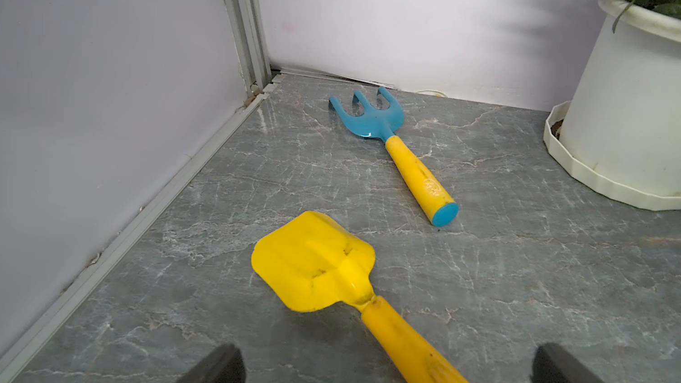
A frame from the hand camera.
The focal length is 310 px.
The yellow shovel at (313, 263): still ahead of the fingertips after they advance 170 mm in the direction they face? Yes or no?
No

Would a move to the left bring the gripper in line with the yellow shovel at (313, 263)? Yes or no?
Yes

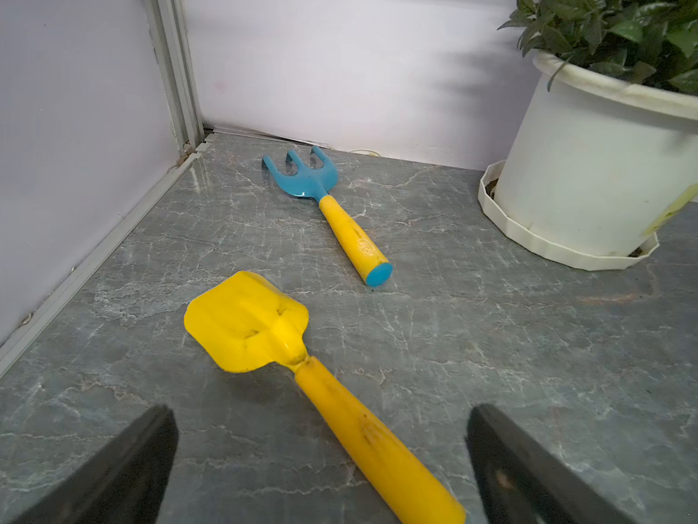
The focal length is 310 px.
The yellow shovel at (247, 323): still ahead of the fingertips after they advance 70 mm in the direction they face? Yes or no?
Yes

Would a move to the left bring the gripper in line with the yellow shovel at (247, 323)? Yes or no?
Yes

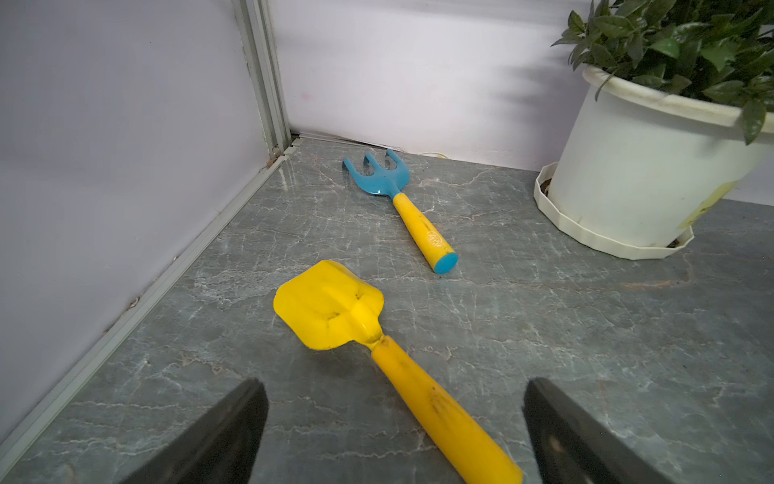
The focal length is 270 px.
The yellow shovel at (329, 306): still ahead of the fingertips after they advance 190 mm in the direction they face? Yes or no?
No

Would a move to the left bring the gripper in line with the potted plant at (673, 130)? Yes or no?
No

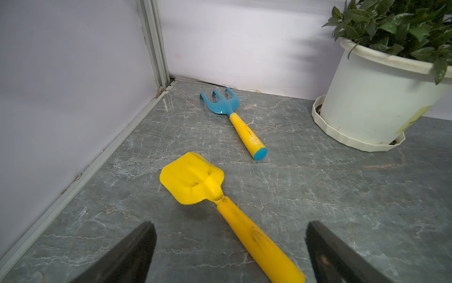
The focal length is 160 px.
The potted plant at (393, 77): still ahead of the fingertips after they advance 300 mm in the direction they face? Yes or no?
No

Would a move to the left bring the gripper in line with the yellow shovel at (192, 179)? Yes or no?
Yes

